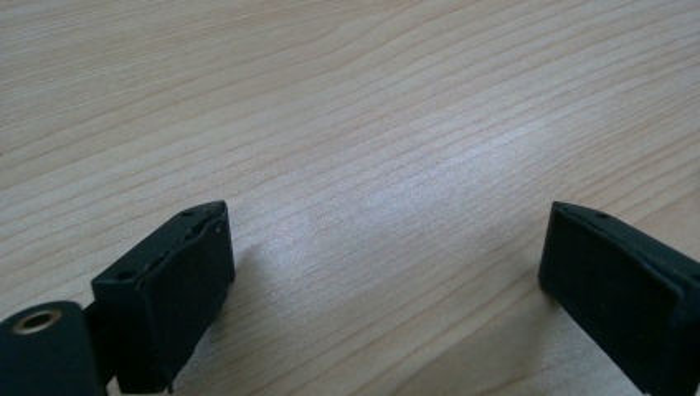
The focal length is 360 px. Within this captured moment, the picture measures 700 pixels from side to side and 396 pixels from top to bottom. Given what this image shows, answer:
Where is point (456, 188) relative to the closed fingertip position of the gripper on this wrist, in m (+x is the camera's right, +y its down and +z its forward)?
(0.023, -0.009, 0.000)

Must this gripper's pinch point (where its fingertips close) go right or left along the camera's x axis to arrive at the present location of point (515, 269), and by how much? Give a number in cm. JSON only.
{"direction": "right", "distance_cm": 3.7}

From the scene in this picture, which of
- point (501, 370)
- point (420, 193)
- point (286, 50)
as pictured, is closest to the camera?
point (501, 370)

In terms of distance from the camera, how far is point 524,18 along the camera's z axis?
0.150m

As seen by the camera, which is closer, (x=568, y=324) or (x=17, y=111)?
(x=568, y=324)

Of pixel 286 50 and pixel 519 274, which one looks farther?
pixel 286 50

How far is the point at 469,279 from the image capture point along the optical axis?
0.325 feet

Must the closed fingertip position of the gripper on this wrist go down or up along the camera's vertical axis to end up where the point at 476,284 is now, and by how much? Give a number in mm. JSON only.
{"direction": "down", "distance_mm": 17}

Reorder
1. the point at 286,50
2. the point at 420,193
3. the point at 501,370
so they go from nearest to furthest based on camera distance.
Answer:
the point at 501,370, the point at 420,193, the point at 286,50

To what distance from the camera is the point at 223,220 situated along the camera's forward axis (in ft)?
0.273

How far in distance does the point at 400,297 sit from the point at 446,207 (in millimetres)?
32

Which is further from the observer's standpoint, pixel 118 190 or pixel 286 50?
pixel 286 50

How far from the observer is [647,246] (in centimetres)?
6.2

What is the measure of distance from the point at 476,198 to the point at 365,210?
0.035 meters

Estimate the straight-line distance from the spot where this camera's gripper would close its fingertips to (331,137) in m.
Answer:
0.033

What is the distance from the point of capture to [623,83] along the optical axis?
133mm

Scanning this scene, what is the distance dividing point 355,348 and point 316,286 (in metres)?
0.019

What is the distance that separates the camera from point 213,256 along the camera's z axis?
0.261ft

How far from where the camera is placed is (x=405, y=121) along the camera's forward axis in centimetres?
12.4

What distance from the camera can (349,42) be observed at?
0.143m

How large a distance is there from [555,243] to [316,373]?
2.54 inches

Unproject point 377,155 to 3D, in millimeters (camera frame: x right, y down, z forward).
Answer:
(10, -14, 118)

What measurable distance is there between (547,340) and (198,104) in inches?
5.19

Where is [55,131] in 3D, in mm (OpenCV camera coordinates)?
(-102, -23, 124)

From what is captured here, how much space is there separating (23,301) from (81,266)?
1.6 centimetres

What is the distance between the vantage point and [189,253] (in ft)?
0.230

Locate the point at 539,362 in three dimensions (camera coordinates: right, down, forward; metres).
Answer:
(0.048, 0.042, 0.089)
